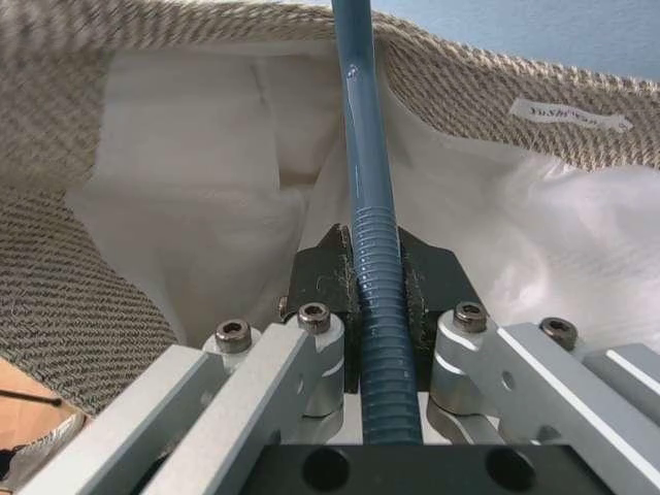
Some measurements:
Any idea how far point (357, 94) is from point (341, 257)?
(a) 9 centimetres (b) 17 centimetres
a
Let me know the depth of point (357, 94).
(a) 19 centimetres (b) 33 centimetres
a
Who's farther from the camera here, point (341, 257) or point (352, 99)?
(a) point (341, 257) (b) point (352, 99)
b
